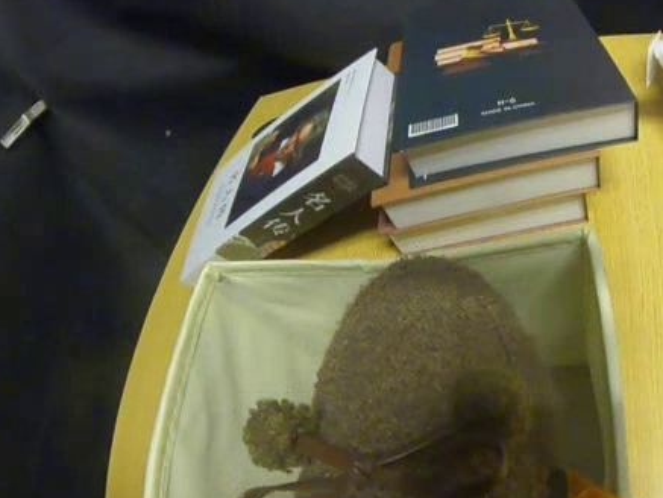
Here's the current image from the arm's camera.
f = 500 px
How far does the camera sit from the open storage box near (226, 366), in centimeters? approximately 26.6 cm
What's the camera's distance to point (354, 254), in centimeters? approximately 46.7 cm
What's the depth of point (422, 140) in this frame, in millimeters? approximately 334 mm
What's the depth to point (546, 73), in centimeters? approximately 32.4 cm
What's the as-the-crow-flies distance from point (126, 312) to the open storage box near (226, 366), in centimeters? approximately 73.6 cm
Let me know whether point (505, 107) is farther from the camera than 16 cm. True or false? true
